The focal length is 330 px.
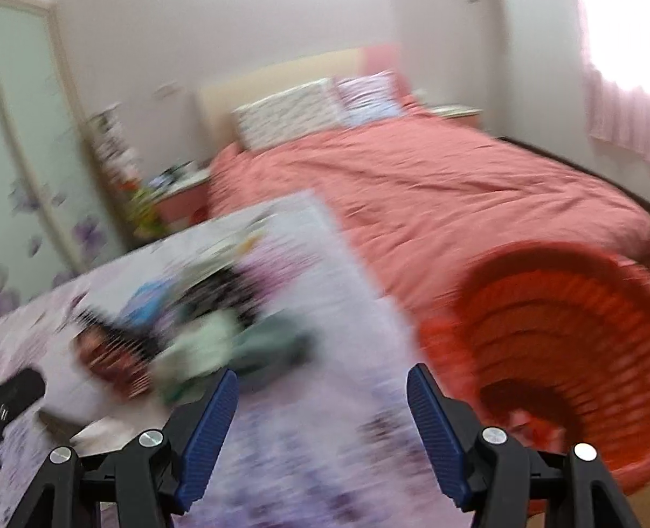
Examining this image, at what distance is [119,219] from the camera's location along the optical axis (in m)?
2.121

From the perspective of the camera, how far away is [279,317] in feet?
0.808

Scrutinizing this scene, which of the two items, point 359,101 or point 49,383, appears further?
point 359,101

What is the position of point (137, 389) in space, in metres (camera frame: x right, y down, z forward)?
(-0.139, 0.091, 0.205)

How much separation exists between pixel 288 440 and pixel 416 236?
70.6 cm

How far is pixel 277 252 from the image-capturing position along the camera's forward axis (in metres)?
0.395

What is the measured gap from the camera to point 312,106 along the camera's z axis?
195.3 cm

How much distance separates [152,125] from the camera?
1.935 meters

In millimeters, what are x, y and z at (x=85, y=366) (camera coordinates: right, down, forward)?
(-182, 74, 195)

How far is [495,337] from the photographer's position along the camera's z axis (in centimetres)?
35.6

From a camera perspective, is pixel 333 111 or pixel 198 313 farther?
pixel 333 111

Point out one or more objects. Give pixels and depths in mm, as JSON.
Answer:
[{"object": "red liner", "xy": [584, 358], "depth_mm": 309}]

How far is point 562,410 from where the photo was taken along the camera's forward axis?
0.341 metres

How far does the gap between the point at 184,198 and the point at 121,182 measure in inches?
20.68

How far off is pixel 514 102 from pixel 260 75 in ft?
7.153

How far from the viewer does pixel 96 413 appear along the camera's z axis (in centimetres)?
23.4

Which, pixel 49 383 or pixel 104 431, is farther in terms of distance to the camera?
pixel 49 383

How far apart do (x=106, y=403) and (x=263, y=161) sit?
165.7cm
